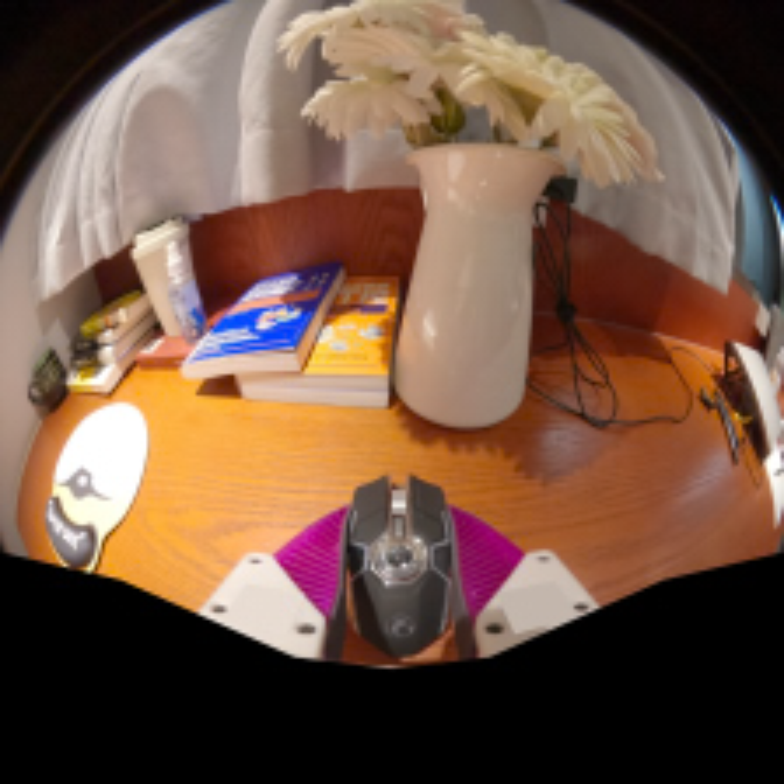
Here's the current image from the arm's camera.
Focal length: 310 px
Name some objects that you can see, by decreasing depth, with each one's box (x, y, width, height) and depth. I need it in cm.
blue book: [178, 262, 168, 116], 28.3 cm
yellow book: [238, 276, 161, 130], 28.0 cm
white ceramic vase: [392, 144, 172, 283], 20.6 cm

